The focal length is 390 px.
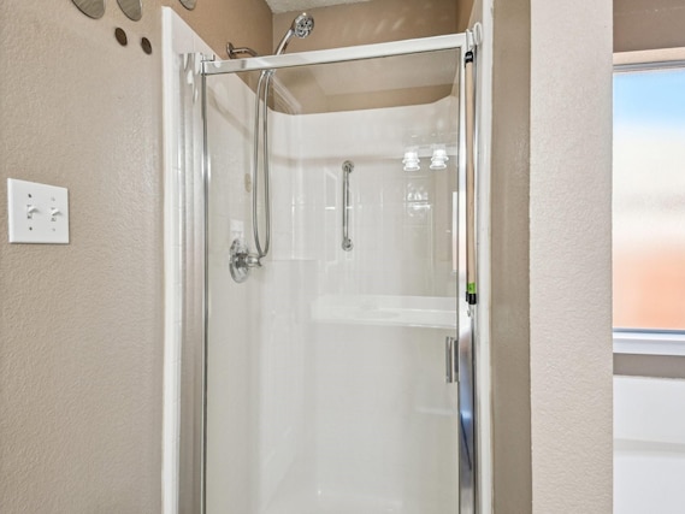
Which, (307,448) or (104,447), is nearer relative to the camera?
(104,447)

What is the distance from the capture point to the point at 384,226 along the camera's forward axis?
6.40 ft

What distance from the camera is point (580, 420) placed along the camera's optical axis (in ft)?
2.49

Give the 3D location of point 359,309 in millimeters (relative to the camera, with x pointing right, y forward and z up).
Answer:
(86, 1998, -273)

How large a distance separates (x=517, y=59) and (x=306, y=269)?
1.36 meters

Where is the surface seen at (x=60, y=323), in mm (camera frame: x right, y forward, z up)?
(-612, 830, -144)

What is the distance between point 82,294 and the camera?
0.89 meters

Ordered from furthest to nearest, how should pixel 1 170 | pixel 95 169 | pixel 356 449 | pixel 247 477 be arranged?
pixel 356 449, pixel 247 477, pixel 95 169, pixel 1 170

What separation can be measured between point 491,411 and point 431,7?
1893 mm

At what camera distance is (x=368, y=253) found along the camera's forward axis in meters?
1.98

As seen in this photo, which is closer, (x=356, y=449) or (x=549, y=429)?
(x=549, y=429)

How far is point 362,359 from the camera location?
6.56ft

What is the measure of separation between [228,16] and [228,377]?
1473 millimetres

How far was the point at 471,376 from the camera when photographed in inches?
49.2

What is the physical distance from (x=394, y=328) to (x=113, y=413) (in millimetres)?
1292

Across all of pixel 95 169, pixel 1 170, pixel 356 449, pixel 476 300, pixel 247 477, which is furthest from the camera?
pixel 356 449

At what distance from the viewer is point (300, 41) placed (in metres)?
2.08

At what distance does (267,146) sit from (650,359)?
185 centimetres

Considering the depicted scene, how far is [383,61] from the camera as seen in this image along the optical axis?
1457mm

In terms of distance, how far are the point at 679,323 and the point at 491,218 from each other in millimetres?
1114

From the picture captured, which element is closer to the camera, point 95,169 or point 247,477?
point 95,169

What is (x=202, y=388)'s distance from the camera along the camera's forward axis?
1342 mm

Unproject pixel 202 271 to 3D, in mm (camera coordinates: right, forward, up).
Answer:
(-488, 1346, -51)
